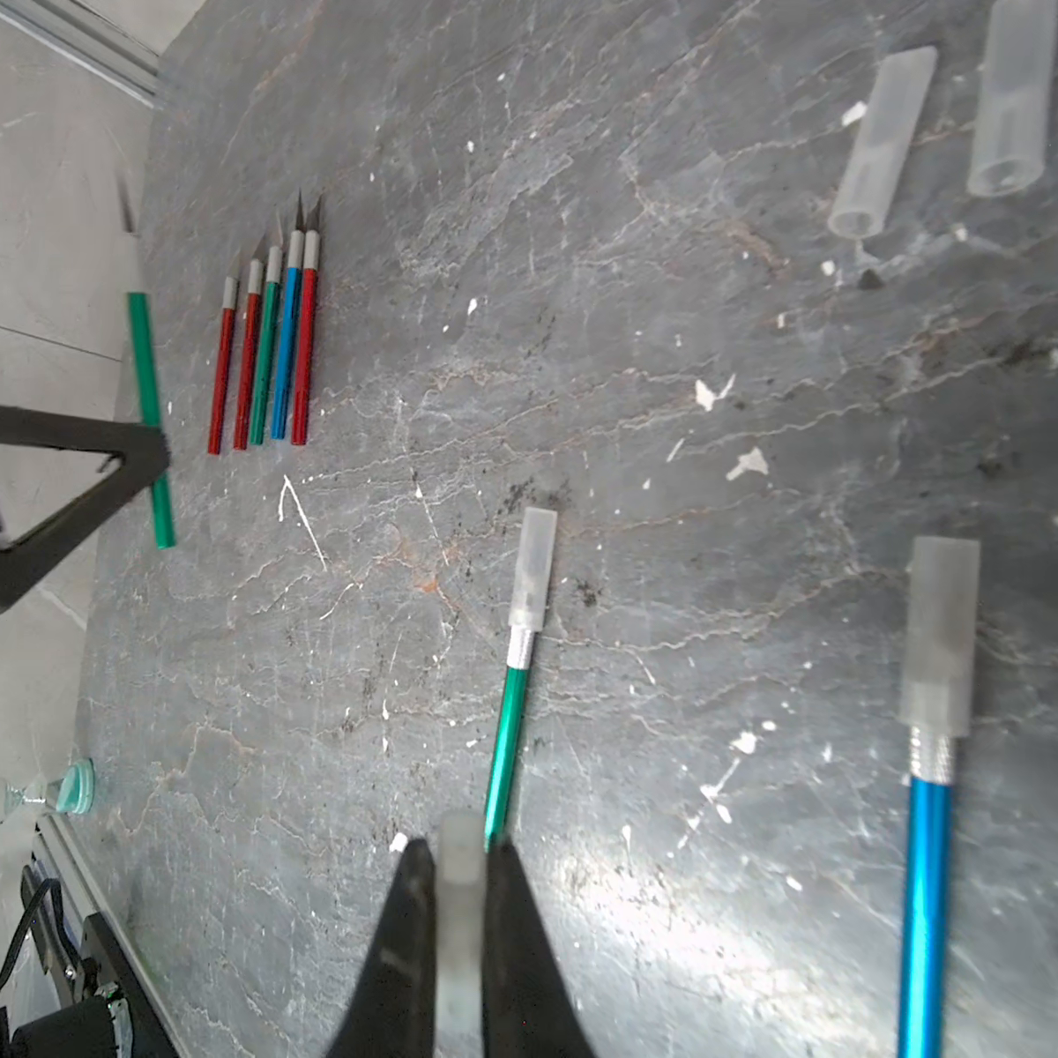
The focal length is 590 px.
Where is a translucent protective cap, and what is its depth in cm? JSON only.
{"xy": [534, 560], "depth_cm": 20.9}
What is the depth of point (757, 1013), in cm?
15.7
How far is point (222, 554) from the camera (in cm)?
39.3
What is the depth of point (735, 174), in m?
0.179
